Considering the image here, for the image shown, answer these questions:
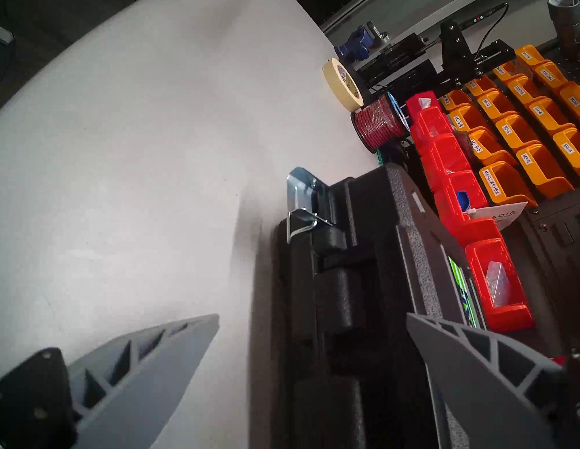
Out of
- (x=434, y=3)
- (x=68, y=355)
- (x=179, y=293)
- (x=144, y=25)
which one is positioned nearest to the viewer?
(x=68, y=355)

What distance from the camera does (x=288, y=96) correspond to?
373 mm

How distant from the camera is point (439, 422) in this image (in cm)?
9.3

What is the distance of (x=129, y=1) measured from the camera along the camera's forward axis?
147.9 cm

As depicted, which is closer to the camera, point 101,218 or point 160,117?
point 101,218

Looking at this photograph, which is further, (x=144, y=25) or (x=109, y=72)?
(x=144, y=25)

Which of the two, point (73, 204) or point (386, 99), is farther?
point (386, 99)

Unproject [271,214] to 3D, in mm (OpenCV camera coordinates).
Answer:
(-16, -9, 244)

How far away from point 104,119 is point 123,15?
0.122m

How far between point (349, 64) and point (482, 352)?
81.0cm

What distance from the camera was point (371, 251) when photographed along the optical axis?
158mm

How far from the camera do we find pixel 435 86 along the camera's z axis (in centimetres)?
66.7

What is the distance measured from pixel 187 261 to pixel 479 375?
154 mm

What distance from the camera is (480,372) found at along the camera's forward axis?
0.203 feet

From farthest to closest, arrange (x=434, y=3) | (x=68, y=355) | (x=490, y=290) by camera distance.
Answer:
(x=434, y=3) → (x=490, y=290) → (x=68, y=355)

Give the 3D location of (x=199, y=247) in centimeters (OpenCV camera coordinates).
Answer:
(-5.7, 1.4, 17.7)

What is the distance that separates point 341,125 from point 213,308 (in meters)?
0.426

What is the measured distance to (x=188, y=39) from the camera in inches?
10.17

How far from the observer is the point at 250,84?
0.310 metres

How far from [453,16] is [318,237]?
136.7 centimetres

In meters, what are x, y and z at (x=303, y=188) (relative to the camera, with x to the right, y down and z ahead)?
(0.008, -0.024, 0.183)

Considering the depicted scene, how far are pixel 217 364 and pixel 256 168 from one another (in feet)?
0.543

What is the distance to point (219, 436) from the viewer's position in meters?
0.132
